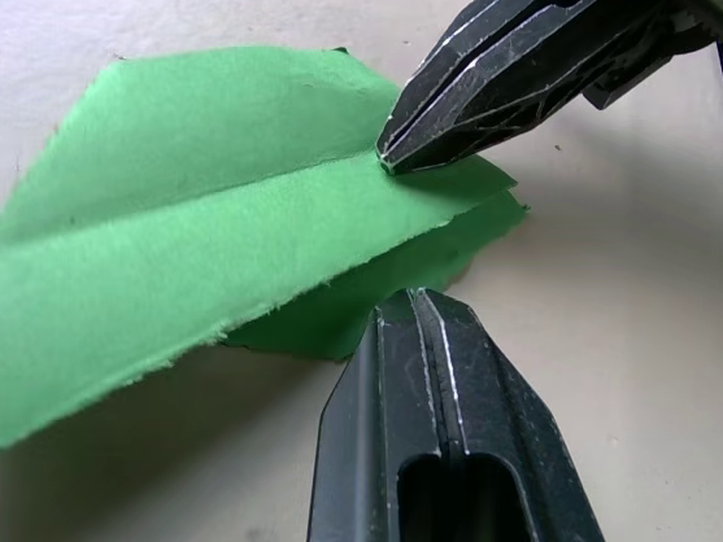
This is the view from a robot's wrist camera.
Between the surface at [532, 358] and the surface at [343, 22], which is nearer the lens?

surface at [532, 358]

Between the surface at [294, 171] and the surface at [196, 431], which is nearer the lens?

surface at [196, 431]

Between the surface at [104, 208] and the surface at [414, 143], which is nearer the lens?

surface at [104, 208]

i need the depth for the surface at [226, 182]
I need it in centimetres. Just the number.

10.0

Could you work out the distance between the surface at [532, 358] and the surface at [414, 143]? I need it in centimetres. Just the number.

5.7

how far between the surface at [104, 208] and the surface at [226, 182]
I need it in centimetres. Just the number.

2.2

